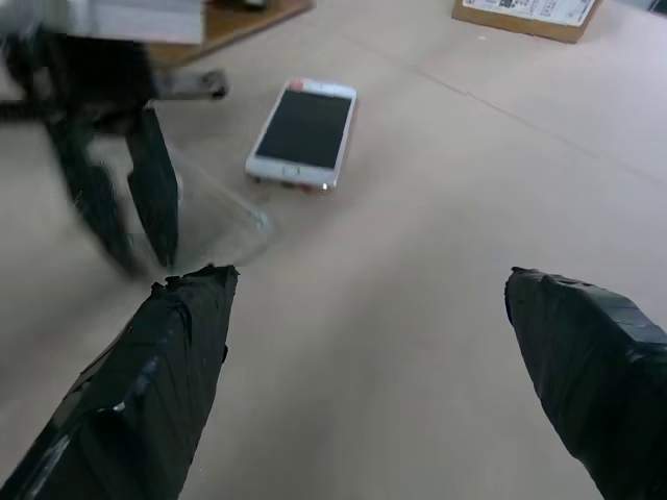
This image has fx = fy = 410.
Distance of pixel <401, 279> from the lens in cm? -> I'd say 19.7 cm.
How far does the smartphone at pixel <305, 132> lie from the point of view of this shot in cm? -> Close to 26.2 cm.
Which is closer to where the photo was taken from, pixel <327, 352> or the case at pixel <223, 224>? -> It's pixel <327, 352>.
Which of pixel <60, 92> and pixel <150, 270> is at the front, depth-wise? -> Pixel <60, 92> is closer.
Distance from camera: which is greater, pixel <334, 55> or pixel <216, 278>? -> Pixel <334, 55> lies farther out.
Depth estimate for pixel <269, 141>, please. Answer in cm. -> Maybe 25.2 cm.
